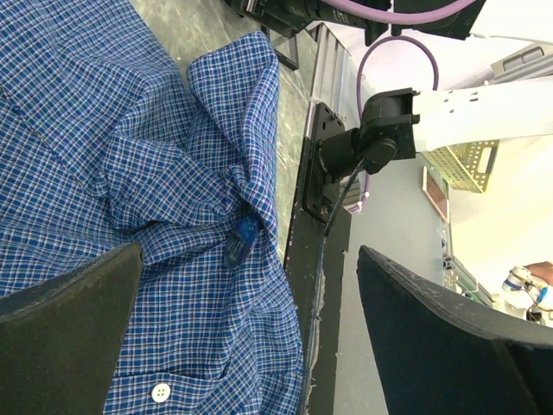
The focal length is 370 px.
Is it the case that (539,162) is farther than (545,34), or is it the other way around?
(539,162)

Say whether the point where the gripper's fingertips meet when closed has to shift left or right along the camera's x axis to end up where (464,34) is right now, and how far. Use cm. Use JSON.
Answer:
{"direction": "right", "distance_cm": 18.5}

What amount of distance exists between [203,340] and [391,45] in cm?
65.9

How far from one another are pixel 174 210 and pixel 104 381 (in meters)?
0.183

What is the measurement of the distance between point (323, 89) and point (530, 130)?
316mm

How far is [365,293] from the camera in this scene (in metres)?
0.138

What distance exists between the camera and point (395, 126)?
0.454m

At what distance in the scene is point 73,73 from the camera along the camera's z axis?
30.6 cm

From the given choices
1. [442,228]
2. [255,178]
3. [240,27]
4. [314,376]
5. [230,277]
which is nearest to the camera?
[255,178]

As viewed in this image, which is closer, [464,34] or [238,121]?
[238,121]

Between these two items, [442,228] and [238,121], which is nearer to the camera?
[238,121]

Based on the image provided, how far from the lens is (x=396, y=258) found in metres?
0.684

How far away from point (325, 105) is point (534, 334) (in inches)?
22.45

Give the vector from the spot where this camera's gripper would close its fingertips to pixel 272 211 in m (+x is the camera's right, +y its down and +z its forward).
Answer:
(0.009, -0.016, 0.098)

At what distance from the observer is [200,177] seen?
303 mm

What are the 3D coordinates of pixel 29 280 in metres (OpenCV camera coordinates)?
(-0.166, 0.049, 0.242)

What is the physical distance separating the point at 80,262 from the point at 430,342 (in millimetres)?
232

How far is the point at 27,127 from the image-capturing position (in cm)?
27.2

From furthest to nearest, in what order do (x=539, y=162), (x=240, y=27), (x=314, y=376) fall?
(x=539, y=162) → (x=240, y=27) → (x=314, y=376)

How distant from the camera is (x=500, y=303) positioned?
3.368 feet

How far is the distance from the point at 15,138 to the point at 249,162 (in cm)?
17.3

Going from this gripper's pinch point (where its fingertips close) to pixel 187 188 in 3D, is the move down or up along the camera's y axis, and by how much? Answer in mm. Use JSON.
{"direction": "up", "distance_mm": 33}

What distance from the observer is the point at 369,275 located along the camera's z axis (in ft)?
0.431

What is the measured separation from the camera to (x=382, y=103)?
480 millimetres

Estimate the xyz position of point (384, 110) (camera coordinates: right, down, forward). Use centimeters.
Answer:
(13.5, -12.2, 47.3)

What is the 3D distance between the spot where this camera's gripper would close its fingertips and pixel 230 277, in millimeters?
137

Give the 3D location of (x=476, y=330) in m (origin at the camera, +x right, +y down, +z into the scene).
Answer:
(0.038, 0.023, 0.071)
